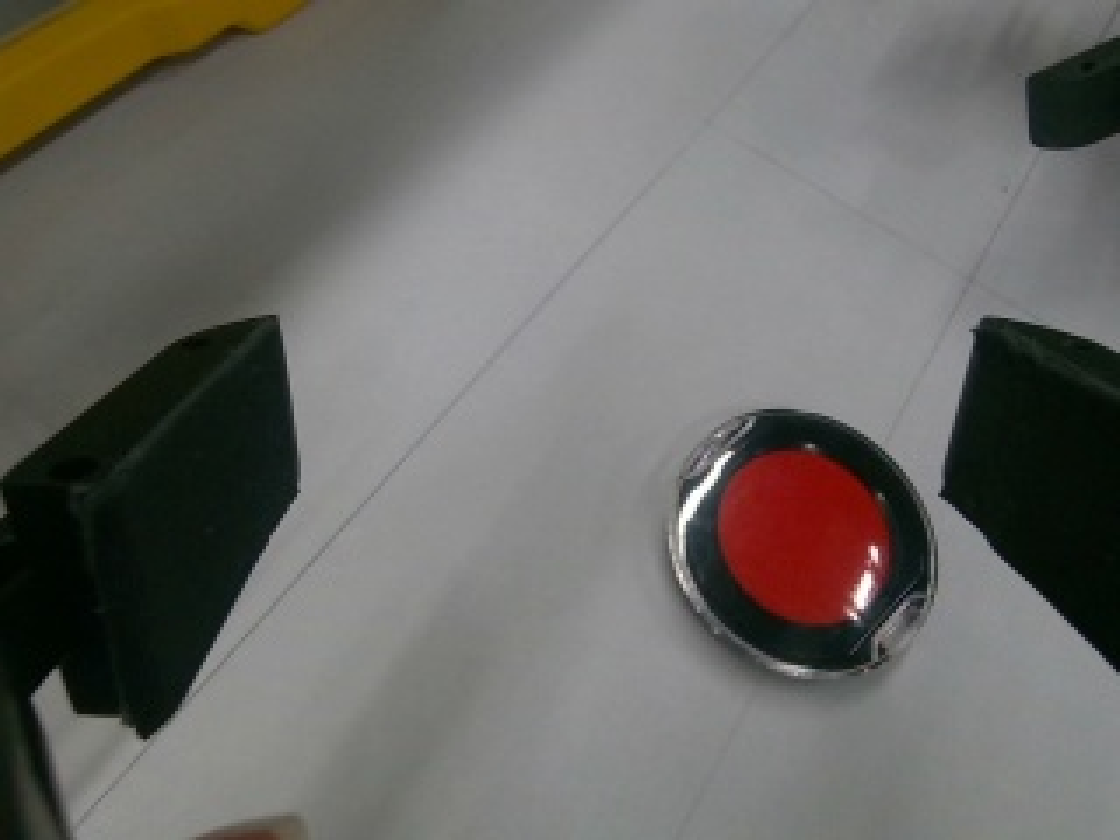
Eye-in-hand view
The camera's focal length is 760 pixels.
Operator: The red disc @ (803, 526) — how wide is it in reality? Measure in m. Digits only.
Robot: 0.040
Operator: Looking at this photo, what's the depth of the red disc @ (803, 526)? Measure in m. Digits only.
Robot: 0.172
